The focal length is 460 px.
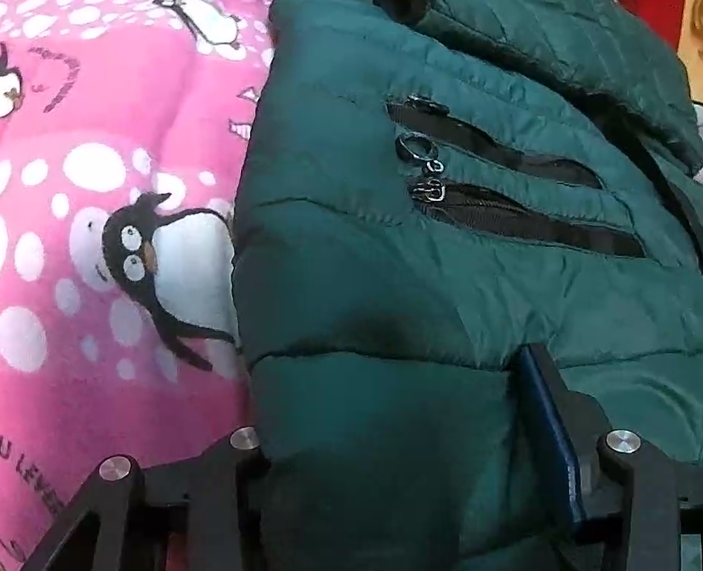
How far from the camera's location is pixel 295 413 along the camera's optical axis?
8.3 cm

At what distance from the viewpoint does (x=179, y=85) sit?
0.501 feet

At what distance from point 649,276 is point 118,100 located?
199 mm

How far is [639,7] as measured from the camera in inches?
16.85

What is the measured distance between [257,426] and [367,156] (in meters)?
0.081

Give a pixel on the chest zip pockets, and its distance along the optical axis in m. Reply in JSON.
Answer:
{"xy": [513, 199], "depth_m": 0.145}

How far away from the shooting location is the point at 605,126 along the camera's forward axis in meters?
0.265

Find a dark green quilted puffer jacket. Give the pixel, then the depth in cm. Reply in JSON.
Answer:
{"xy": [483, 221], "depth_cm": 13.3}

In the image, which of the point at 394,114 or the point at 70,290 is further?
the point at 394,114

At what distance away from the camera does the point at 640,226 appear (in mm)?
166

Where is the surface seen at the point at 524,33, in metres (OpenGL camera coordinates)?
(0.095, 0.145, -0.222)

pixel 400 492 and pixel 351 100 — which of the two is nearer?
pixel 400 492

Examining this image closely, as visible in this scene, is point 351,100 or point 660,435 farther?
point 351,100

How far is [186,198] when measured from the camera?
0.129 meters

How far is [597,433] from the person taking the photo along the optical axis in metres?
0.077

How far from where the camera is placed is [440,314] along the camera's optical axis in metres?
0.107

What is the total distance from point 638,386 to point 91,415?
146 millimetres

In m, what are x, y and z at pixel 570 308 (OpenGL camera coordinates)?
(0.065, -0.008, -0.125)

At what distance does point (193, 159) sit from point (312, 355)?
0.084 metres
